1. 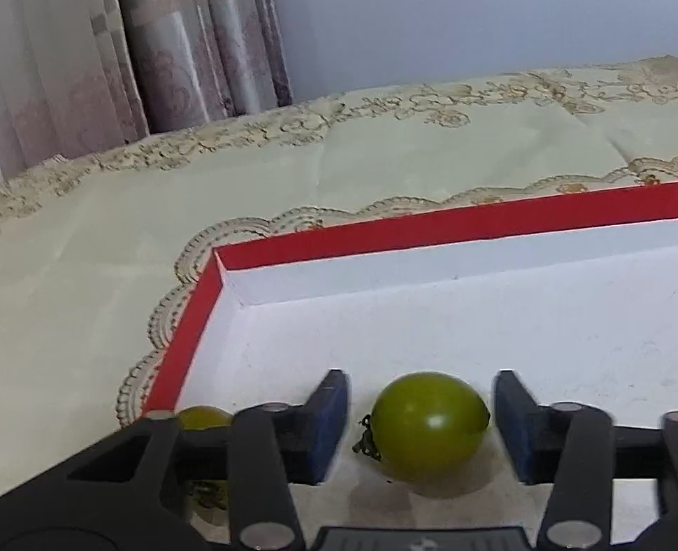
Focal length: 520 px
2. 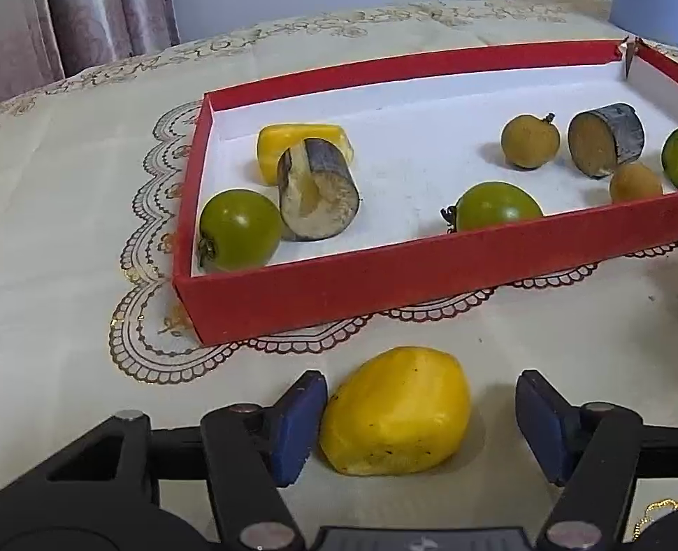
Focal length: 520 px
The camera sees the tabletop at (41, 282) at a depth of 0.241 m.
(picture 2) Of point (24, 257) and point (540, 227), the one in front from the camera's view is point (540, 227).
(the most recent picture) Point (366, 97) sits 0.326 m from the camera.
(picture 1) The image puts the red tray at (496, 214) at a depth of 0.224 m.
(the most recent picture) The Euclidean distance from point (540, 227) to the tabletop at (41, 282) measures 0.237 m.
